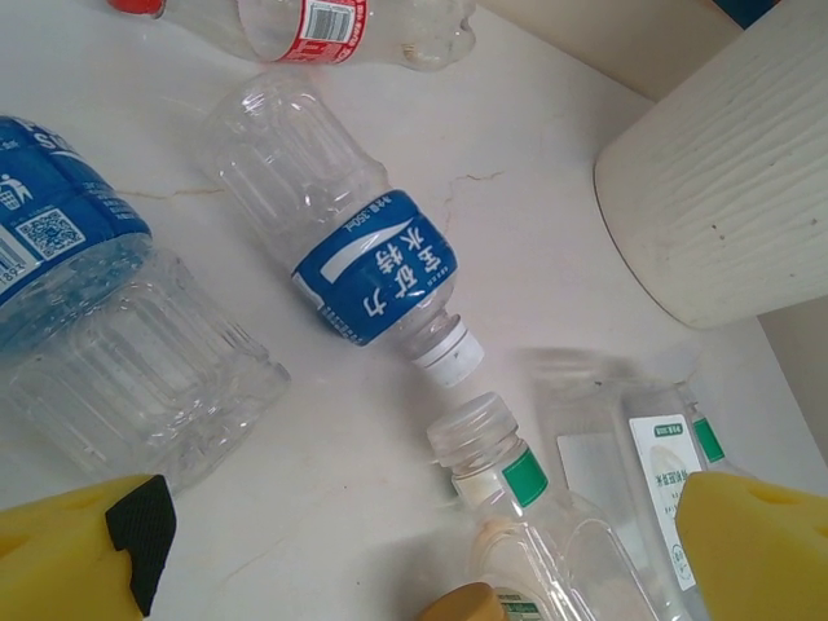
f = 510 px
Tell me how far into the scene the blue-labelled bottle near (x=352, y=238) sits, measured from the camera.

About 8.4 inches from the camera.

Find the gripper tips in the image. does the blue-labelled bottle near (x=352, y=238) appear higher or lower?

The blue-labelled bottle near (x=352, y=238) is higher in the image.

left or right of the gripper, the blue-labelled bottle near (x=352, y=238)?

Should be left.

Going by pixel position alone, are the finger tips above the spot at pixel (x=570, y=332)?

No.

